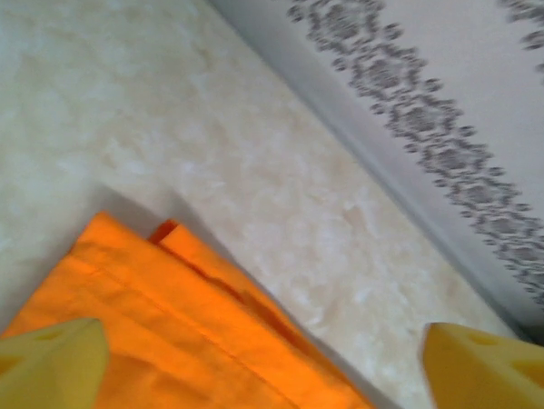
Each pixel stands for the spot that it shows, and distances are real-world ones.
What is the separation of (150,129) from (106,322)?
139 mm

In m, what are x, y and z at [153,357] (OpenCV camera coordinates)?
(-0.078, 0.100, 0.229)

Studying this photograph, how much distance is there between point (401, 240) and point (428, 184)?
7.0 centimetres

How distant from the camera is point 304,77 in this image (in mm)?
354

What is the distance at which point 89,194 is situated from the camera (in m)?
0.24

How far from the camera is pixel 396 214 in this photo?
418 millimetres

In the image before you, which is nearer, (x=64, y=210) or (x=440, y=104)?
(x=64, y=210)

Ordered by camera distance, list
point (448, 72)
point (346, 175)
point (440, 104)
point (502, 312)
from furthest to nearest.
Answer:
point (502, 312)
point (346, 175)
point (440, 104)
point (448, 72)

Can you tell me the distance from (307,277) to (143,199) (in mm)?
163

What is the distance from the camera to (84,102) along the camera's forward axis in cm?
24.2

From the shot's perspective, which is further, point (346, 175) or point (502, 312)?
point (502, 312)

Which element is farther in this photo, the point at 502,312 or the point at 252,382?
the point at 502,312

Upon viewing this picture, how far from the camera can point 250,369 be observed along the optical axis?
26.5 cm

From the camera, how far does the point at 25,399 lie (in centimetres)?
6.3

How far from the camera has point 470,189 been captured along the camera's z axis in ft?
1.28

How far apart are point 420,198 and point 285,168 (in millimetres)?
194

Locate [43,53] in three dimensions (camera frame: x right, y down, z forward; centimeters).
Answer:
(-15.3, -10.1, 23.2)

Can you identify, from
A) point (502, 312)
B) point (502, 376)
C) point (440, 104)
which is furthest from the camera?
point (502, 312)

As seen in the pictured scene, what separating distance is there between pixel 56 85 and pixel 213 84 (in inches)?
4.69

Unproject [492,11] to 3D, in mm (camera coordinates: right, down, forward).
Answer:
(149, -131, 246)

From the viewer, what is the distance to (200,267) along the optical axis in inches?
9.98

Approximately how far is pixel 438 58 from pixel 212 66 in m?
0.18

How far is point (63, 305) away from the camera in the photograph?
20.7 cm
